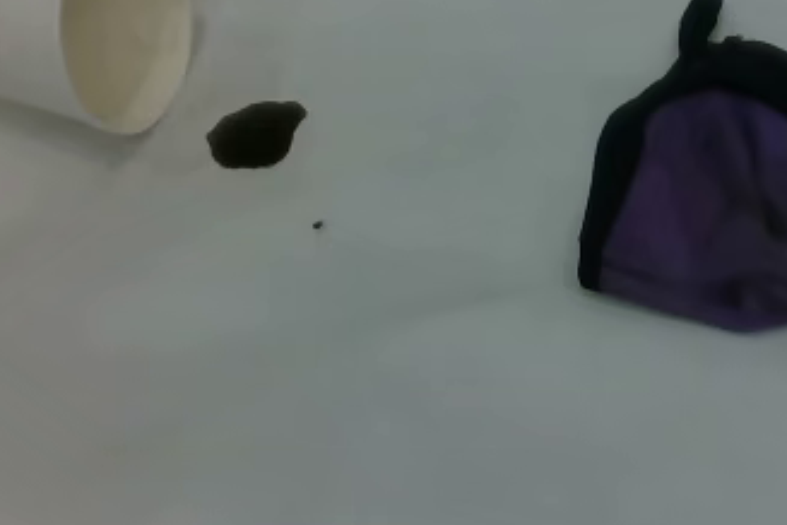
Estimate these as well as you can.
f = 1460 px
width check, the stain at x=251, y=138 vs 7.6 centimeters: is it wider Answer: nope
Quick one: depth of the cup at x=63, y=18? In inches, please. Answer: 22.6 inches
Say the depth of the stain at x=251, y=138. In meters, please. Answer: 0.616 meters
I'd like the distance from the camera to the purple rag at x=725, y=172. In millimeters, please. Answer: 569 millimeters
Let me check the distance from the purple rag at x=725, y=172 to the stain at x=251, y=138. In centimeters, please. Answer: 20.0 centimeters
